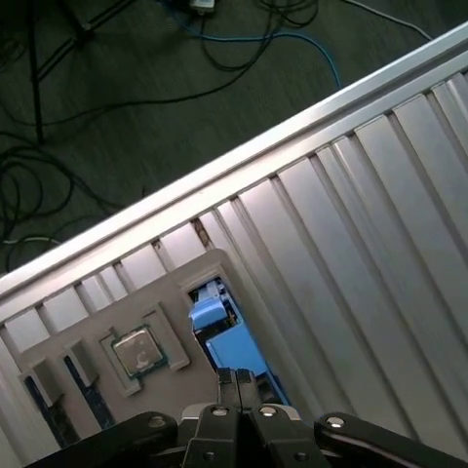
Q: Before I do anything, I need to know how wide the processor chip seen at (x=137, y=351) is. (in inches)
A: 1.4
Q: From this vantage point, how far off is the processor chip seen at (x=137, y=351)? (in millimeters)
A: 325
